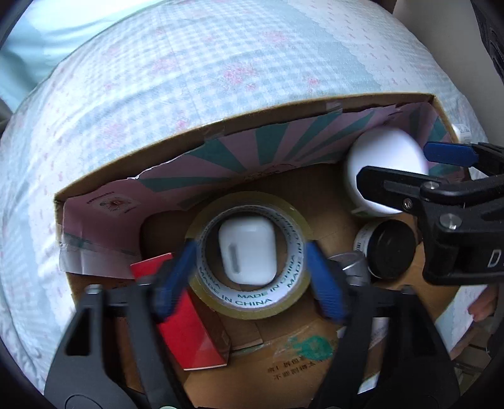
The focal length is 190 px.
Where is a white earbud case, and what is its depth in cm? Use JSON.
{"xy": [247, 250], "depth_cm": 15.1}
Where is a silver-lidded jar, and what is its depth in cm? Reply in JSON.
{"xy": [350, 264], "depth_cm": 12.5}
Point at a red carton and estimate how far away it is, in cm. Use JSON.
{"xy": [189, 330], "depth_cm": 11.3}
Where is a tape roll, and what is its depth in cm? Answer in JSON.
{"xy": [252, 302], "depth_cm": 12.9}
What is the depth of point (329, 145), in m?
0.14
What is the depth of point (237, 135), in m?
0.09
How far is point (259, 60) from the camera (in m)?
0.21
